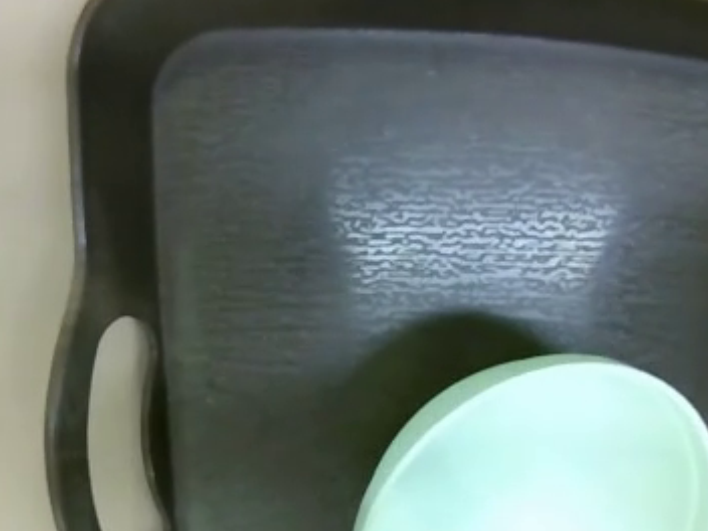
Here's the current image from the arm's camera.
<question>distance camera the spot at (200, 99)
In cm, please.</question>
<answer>21.1 centimetres</answer>
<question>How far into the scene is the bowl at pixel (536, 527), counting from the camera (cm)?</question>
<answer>22.9 centimetres</answer>
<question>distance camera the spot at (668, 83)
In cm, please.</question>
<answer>23.2 centimetres</answer>
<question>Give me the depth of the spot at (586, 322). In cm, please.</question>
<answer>23.8 centimetres</answer>
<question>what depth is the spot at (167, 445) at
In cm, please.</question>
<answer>22.4 centimetres</answer>
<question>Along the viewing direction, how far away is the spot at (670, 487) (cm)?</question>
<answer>20.9 centimetres</answer>
